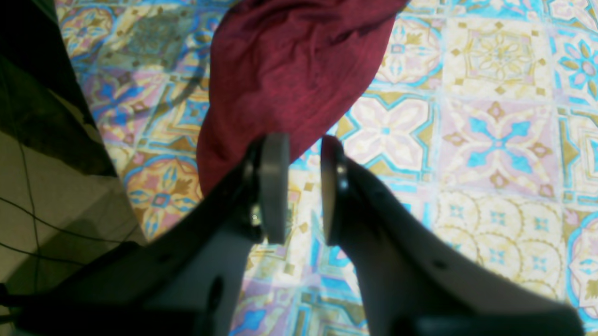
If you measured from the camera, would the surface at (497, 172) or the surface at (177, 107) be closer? the surface at (497, 172)
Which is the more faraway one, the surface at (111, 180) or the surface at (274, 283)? the surface at (111, 180)
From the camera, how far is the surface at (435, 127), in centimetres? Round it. 22 cm
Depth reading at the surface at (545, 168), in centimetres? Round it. 20 cm
